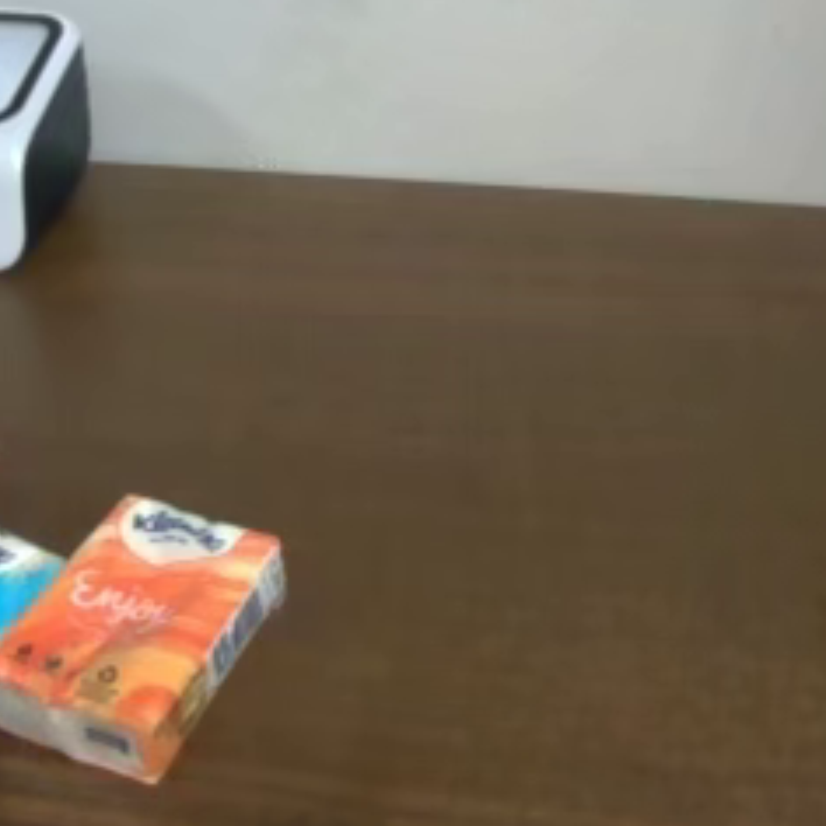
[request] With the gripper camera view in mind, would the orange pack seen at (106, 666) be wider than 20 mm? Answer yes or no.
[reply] yes
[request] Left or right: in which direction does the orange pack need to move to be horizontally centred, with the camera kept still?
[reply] right
